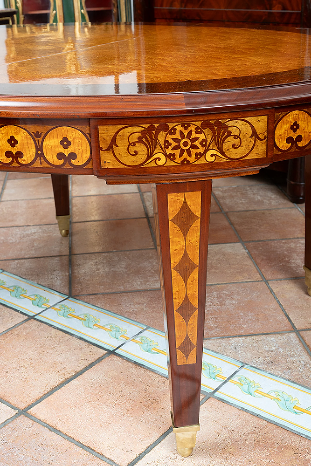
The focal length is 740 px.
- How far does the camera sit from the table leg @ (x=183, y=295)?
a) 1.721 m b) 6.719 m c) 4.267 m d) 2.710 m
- a)
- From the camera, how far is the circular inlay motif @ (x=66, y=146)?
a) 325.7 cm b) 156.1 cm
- b)
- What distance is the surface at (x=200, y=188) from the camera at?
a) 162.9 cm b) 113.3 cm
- a)
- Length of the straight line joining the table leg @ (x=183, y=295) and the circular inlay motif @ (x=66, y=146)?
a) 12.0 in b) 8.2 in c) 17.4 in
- c)
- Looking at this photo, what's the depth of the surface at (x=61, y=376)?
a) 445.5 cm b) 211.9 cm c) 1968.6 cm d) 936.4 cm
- b)
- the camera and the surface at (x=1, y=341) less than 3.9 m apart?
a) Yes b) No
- a)
